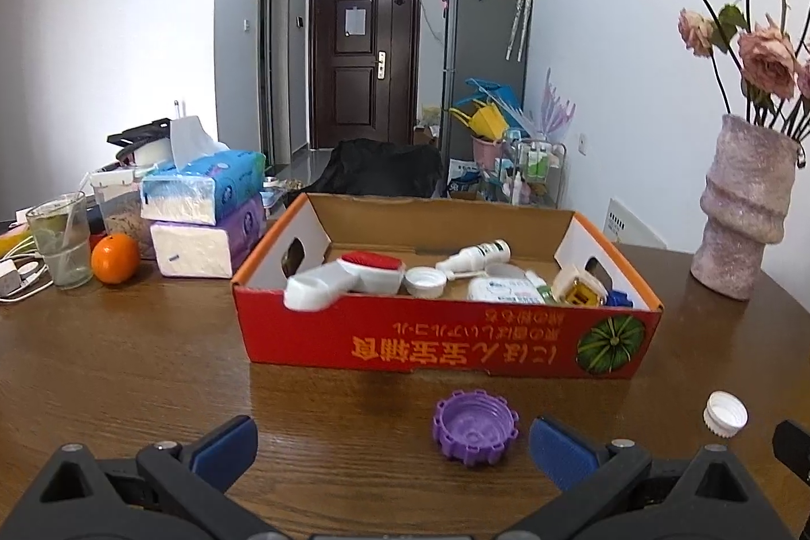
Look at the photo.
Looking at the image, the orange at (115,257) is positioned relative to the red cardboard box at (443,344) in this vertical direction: up.
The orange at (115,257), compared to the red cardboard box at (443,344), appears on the left side in the image.
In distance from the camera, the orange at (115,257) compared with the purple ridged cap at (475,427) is farther.
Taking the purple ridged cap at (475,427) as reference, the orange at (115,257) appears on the left side in the photo.
